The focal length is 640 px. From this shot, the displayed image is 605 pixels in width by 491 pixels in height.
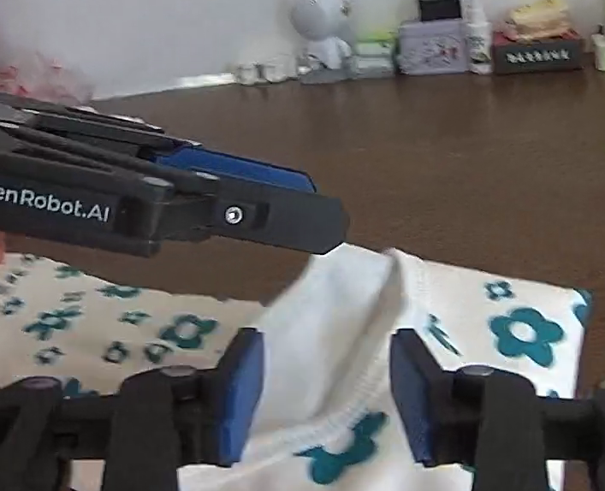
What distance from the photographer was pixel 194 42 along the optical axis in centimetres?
93.1

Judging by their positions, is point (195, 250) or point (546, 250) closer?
point (546, 250)

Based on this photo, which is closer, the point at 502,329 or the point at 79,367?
the point at 502,329

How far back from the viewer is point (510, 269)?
33.4 cm

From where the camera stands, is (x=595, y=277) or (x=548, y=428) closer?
(x=548, y=428)

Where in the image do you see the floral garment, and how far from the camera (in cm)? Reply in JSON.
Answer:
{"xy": [524, 337], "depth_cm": 23.2}

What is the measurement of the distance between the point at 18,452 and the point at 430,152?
475 millimetres

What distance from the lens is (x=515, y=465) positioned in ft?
0.23

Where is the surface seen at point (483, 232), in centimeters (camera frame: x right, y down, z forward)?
(10.9, -0.7, 37.9)

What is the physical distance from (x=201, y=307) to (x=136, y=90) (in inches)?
30.14

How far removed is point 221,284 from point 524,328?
0.20 m

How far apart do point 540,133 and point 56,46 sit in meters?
0.84

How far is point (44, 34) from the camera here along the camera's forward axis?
39.80 inches

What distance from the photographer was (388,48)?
0.78 metres

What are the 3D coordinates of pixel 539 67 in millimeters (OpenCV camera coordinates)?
(273, -203, 682)

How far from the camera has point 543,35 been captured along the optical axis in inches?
27.36

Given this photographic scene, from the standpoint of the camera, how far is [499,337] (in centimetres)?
23.2

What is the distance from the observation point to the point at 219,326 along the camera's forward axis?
12.08 inches

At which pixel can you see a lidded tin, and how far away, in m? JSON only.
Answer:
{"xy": [435, 52], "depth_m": 0.743}
